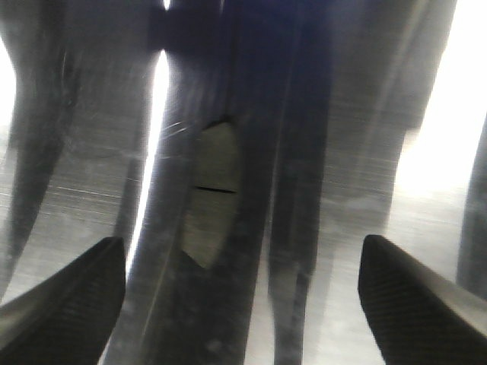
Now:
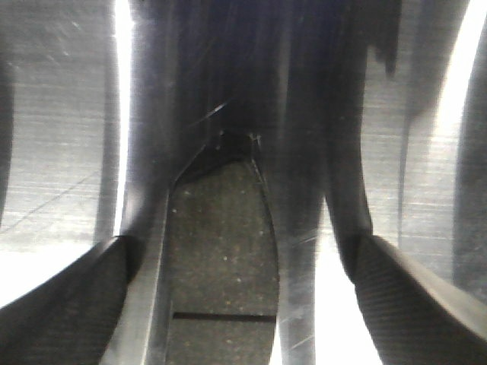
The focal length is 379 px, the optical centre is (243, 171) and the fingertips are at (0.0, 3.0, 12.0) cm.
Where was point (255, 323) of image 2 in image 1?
[228, 194]
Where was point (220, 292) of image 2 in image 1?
[214, 177]
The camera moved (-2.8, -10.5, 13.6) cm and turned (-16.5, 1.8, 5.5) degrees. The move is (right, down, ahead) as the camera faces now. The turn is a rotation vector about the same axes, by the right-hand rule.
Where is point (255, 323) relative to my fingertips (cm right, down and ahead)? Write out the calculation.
Match in image 1: (228, 194)
Lens distortion: small
Without the rotation = (228, 194) rotated by (16.5, -1.8, -5.5) degrees = (212, 85)
Shift in y = 85 - 323 = -238 px
Pixels from centre = 85 - 171 = -86 px
Depth = (focal length × move down - pixels from centre × move ahead) / shift = (379 × (-10.5) - (-86) × 13.6) / (-238) = (-3979.5 - (-1169.6)) / (-238) = -2809.9 / (-238) = 11.8 cm
Right of the camera = (x - centre x) × depth / focal length = (255 - 243) × 11.8 / 379 = 0.4 cm
Down from the camera = (y - centre y) × depth / focal length = (323 - 171) × 11.8 / 379 = 4.7 cm
From the fingertips = (right, down, depth) - fingertips = (0.4, 4.7, 11.8) - (0.0, 3.0, 12.0) = (0.4, 1.7, -0.2) cm
Between the fingers? maybe
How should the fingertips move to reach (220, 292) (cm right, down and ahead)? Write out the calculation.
Match in image 1: (214, 177)
Lens distortion: small
Without the rotation = (214, 177) rotated by (16.5, -1.8, -5.5) degrees = (196, 69)
Shift in y = 69 - 292 = -223 px
Pixels from centre = 69 - 171 = -102 px
Depth = (focal length × move down - pixels from centre × move ahead) / shift = (379 × (-10.5) - (-102) × 13.6) / (-223) = (-3979.5 - (-1387.2)) / (-223) = -2592.3 / (-223) = 11.6 cm
Right of the camera = (x - centre x) × depth / focal length = (220 - 243) × 11.6 / 379 = -0.7 cm
Down from the camera = (y - centre y) × depth / focal length = (292 - 171) × 11.6 / 379 = 3.7 cm
From the fingertips = (right, down, depth) - fingertips = (-0.7, 3.7, 11.6) - (0.0, 3.0, 12.0) = (-0.7, 0.7, -0.4) cm
Between the fingers? yes
